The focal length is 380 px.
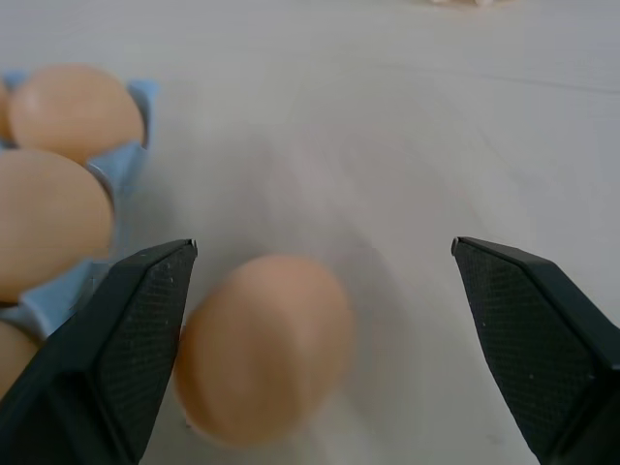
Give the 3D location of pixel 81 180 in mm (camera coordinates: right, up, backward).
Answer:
(-69, 16, -118)

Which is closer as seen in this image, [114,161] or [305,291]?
[305,291]

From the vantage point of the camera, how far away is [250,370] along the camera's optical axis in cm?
8.4

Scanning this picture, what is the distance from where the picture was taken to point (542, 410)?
6.6 centimetres

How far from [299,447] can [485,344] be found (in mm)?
56

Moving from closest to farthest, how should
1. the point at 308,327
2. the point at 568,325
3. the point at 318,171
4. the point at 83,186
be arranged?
the point at 568,325
the point at 308,327
the point at 83,186
the point at 318,171

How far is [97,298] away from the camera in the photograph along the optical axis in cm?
6.5

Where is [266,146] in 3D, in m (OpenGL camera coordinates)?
(-0.018, 0.041, -0.185)

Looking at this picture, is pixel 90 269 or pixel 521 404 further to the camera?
pixel 90 269

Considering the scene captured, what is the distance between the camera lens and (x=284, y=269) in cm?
10.0

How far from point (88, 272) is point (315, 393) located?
0.067m

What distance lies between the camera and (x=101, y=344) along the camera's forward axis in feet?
0.185

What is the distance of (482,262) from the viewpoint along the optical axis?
0.088 m

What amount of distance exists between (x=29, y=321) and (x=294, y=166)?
11.9 centimetres

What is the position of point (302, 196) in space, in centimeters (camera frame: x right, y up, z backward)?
(-0.1, 1.5, -16.7)

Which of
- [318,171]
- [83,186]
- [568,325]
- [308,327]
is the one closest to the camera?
[568,325]

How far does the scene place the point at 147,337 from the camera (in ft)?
0.231

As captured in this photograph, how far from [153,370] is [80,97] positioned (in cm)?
10.4

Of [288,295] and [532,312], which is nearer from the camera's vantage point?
[532,312]

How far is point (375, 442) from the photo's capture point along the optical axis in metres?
0.102

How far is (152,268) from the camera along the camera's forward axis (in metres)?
0.074

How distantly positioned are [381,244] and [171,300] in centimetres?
9.3

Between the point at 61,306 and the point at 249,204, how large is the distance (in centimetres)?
8.2
